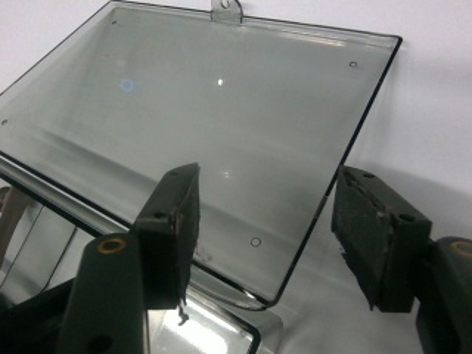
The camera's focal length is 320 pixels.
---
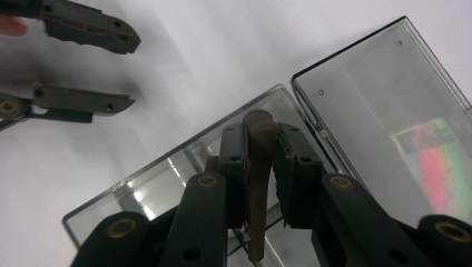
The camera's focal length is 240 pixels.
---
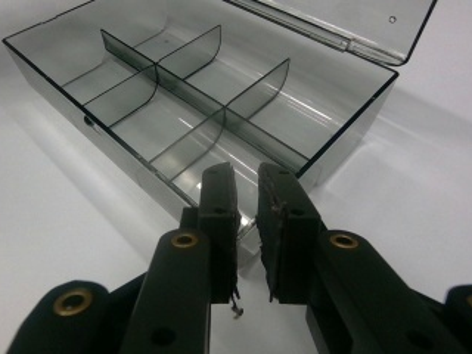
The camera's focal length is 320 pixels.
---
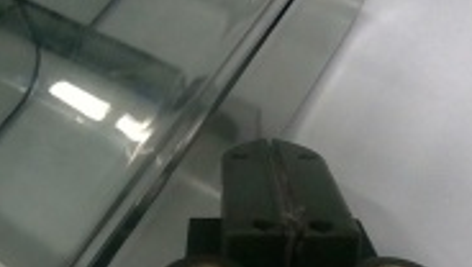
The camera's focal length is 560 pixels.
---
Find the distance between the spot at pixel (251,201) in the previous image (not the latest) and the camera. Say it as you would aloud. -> Seventeen centimetres
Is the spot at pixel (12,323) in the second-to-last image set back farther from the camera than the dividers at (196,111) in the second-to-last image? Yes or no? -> No
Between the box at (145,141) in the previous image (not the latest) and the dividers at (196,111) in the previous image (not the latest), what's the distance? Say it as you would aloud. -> Four centimetres
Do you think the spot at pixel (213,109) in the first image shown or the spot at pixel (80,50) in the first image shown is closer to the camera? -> The spot at pixel (213,109) in the first image shown
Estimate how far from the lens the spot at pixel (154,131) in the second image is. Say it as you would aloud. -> Sixteen centimetres
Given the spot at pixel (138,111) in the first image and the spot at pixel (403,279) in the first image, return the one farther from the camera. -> The spot at pixel (138,111) in the first image
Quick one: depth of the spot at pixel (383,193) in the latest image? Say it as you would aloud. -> Twelve centimetres
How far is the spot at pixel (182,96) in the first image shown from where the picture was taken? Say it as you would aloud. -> Seventeen centimetres
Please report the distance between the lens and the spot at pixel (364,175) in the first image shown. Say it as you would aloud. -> Nine centimetres
